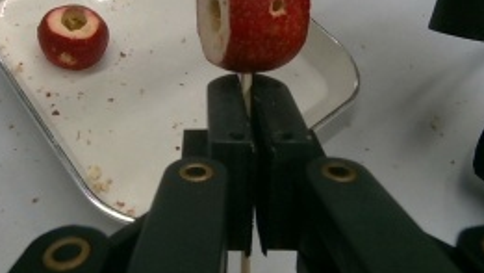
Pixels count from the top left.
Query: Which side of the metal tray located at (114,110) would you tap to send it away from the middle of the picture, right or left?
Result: right
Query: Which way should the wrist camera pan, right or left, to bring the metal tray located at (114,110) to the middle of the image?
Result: left
